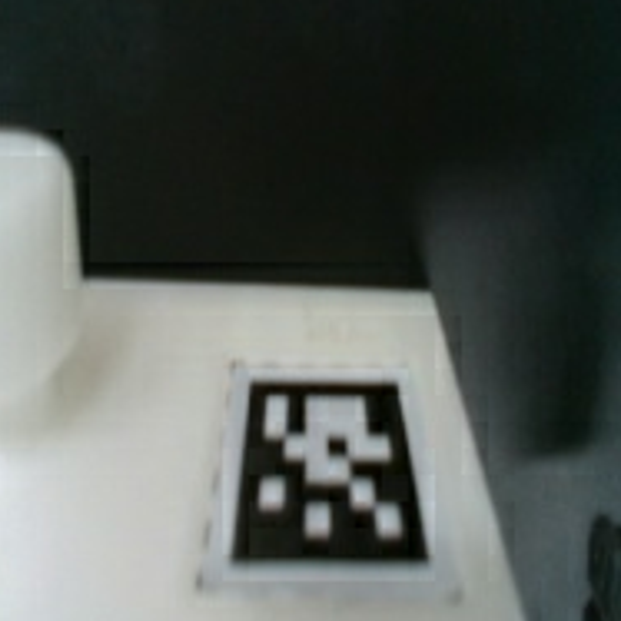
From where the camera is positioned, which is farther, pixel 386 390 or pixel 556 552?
pixel 556 552

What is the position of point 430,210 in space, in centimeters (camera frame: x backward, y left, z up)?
(-8.1, -1.9, 0.9)

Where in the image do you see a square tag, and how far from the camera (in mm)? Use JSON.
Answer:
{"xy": [323, 466], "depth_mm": 68}

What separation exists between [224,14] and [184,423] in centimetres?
3.3

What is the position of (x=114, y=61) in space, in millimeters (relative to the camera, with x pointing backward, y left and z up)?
(-76, 28, 20)

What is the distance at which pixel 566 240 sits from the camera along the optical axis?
0.271 ft

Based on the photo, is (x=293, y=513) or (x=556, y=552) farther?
(x=556, y=552)

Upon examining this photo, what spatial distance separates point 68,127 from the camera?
7.8cm

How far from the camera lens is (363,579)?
60 millimetres

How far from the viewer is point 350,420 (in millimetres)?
73

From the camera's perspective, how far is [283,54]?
76 millimetres

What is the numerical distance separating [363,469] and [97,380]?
0.038 m

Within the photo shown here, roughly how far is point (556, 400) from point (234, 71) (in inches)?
2.45

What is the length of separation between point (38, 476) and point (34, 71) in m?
0.033

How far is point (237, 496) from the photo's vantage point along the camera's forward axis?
2.58 inches

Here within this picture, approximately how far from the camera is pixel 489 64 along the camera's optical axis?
0.249 feet

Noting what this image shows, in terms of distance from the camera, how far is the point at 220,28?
0.075 meters

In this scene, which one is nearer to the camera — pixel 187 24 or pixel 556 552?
pixel 187 24
